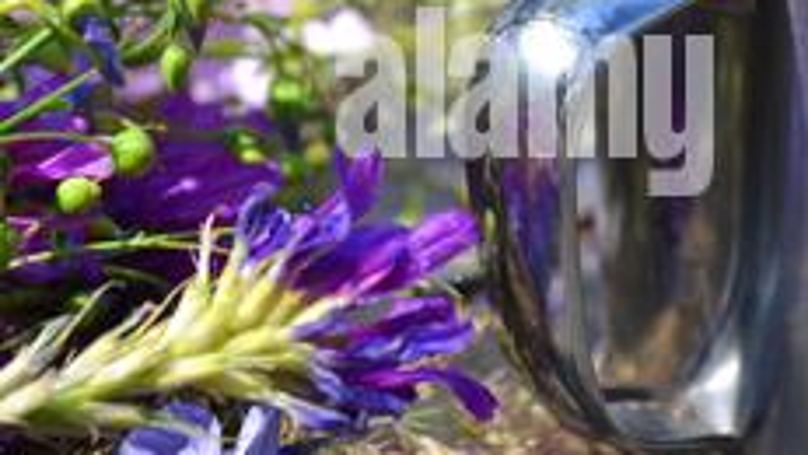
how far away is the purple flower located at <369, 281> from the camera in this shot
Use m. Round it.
0.51
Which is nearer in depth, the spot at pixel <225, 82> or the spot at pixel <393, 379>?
spot at pixel <393, 379>
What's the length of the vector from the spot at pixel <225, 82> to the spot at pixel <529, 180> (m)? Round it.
0.12
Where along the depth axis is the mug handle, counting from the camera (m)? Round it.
0.51
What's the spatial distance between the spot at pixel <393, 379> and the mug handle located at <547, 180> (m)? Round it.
0.03
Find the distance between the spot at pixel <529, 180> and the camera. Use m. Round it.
0.51
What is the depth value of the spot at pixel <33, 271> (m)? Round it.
0.51
